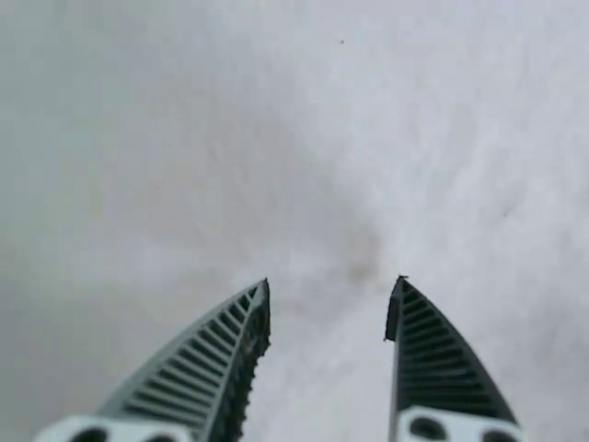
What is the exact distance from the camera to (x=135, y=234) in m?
0.132

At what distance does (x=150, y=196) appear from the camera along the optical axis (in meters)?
0.130

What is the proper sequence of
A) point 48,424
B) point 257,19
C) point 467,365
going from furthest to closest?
point 48,424 → point 257,19 → point 467,365

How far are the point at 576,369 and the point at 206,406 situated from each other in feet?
0.408

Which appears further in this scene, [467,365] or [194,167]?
[194,167]

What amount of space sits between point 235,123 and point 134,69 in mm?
33

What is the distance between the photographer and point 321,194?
0.424 feet

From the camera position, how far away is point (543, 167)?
12.8 cm

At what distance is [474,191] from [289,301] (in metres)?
0.067

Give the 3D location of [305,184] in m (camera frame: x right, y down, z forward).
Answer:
(0.003, -0.011, 0.129)

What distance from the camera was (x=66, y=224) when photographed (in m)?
0.132

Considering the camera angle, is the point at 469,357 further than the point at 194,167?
No

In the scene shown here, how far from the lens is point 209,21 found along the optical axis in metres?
0.122

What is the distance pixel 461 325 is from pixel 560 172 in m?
0.056

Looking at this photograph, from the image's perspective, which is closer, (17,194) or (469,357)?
(469,357)

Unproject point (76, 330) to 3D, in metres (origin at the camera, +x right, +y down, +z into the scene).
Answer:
(-0.072, 0.036, 0.137)

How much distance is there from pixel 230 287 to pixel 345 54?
0.262 feet

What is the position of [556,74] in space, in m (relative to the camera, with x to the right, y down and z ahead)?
(0.078, -0.044, 0.123)

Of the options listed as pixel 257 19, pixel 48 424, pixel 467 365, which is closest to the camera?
pixel 467 365

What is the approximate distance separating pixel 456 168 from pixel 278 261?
0.062 metres

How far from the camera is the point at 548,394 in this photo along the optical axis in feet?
0.455

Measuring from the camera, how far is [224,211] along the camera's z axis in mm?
130

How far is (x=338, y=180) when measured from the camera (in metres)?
0.129
